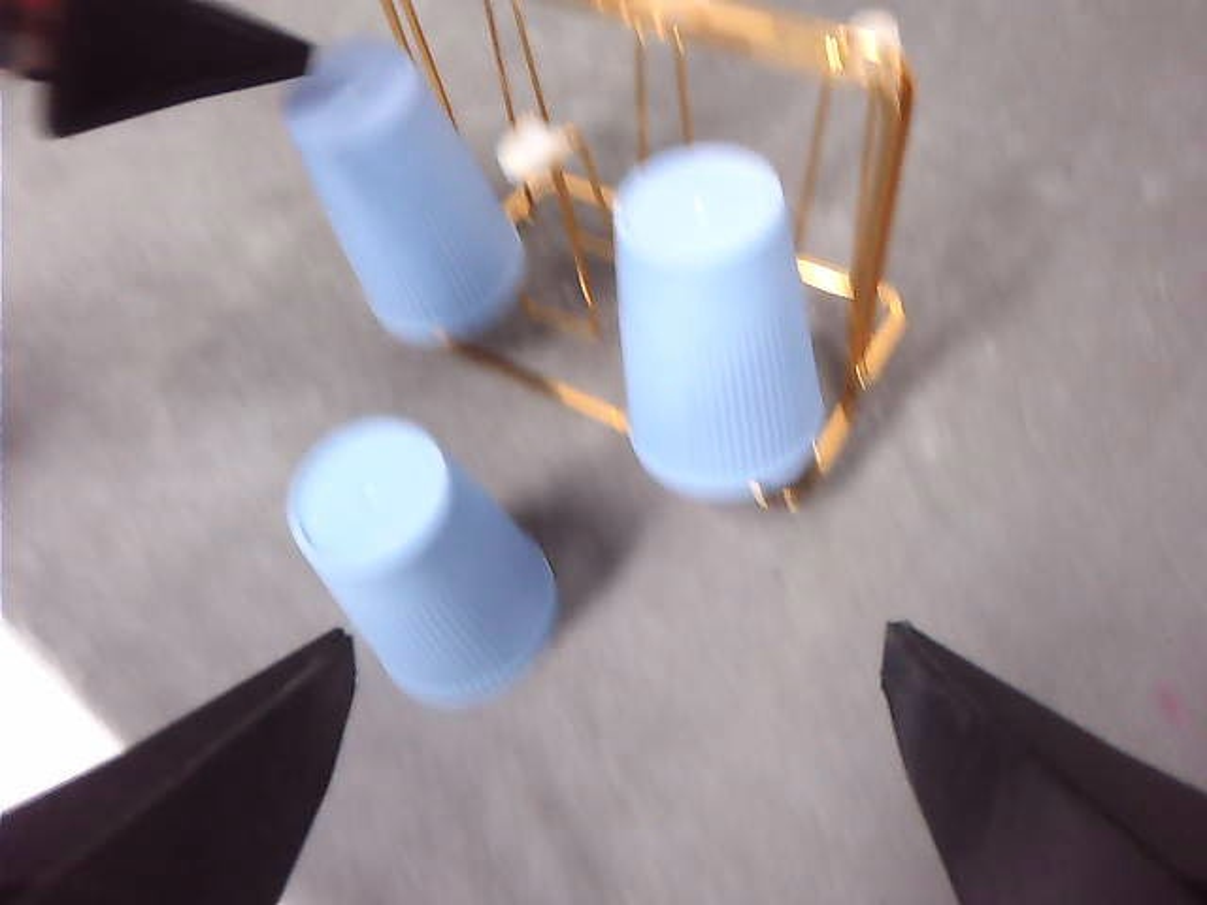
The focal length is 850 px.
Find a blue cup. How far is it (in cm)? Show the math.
Pixel: (429, 240)
Opposite edges: (334, 226), (473, 157)
Size in pixels = sqrt((473 - 334)**2 + (226 - 157)**2) = 155 px
True size ~ 6.5 cm
Distance from the camera = focal length * true size / size in pixels = 850 * 6.5 / 155 = 35.6 cm
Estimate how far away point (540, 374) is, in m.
0.439
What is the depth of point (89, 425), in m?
0.470
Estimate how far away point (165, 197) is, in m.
0.561
